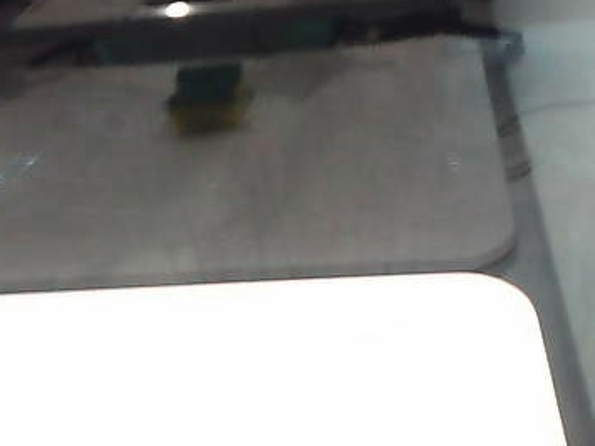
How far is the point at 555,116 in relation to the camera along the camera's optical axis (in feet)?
1.546

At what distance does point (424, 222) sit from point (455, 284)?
0.155 feet

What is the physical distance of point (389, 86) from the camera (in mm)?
470

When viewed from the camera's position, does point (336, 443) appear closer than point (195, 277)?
Yes

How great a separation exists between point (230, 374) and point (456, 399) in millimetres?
138

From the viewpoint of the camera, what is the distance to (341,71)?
467 millimetres

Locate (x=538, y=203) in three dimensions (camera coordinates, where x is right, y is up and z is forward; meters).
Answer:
(0.163, 0.013, 0.505)

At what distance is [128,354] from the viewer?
1.636 feet

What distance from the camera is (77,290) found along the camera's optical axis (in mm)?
579

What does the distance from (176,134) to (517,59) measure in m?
0.220

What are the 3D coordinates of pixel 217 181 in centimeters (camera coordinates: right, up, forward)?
(-5.4, 2.7, 51.7)

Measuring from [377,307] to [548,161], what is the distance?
0.485 feet

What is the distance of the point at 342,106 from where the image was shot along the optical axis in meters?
0.480

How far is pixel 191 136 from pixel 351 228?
0.406ft

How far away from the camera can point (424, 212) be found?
51.6 centimetres

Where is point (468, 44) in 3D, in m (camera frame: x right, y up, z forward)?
(0.102, 0.107, 0.451)

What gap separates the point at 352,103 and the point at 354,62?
0.087ft

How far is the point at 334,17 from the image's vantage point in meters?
0.450

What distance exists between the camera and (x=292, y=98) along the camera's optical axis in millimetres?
479
